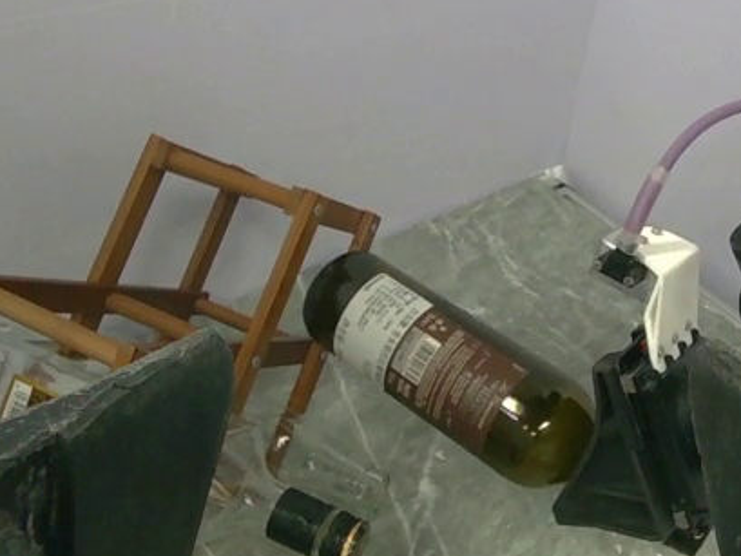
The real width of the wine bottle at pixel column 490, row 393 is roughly 6.8 cm.
